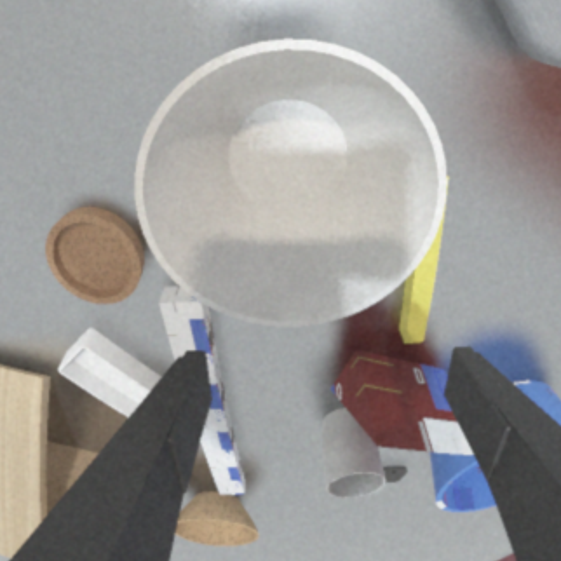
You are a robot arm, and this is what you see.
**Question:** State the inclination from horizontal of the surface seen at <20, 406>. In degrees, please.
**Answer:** 44

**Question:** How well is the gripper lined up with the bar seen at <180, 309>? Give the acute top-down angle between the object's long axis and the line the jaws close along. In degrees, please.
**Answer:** 90

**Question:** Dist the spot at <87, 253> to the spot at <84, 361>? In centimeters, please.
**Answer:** 8.5

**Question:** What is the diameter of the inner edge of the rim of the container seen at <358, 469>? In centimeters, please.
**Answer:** 3.6

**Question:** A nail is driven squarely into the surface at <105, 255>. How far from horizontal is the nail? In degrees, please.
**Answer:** 90

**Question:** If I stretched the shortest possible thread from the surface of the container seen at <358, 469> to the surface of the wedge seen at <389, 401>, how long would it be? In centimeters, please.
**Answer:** 1.4

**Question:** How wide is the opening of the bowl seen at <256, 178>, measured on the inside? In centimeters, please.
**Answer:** 9.5

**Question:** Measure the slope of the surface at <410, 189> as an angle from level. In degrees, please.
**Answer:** 67

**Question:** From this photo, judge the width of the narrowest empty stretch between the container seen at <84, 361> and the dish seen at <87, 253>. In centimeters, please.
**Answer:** 2.8

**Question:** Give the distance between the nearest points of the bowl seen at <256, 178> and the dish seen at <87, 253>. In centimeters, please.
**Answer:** 4.4

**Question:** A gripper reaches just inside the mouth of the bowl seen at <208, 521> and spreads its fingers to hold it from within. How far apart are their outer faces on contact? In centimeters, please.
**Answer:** 7.7

